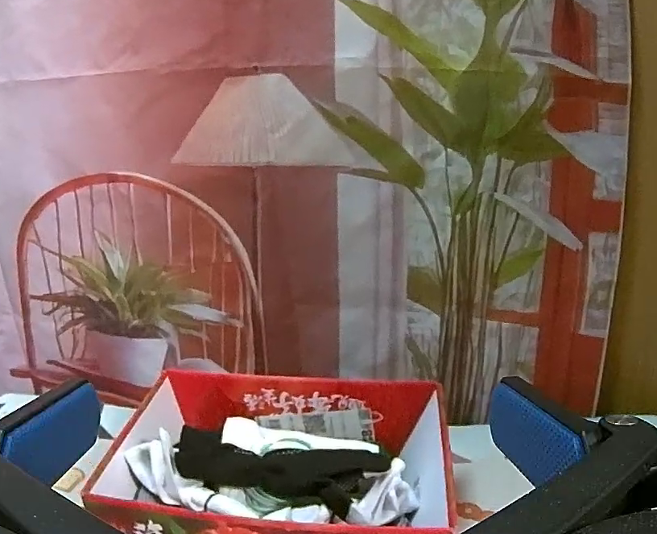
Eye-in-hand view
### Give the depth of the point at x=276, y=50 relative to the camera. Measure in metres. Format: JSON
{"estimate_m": 0.755}

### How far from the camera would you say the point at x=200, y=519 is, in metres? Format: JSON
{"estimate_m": 0.441}

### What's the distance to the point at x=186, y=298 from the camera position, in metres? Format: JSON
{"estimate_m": 0.885}

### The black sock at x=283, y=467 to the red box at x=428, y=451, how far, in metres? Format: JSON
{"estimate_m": 0.147}

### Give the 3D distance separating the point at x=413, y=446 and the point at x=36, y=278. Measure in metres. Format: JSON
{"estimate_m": 0.662}

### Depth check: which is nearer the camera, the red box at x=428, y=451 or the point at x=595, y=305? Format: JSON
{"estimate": "red box at x=428, y=451"}

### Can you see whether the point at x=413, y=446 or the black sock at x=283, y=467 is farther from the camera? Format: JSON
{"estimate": "point at x=413, y=446"}

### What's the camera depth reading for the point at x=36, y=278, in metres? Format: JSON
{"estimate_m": 0.913}

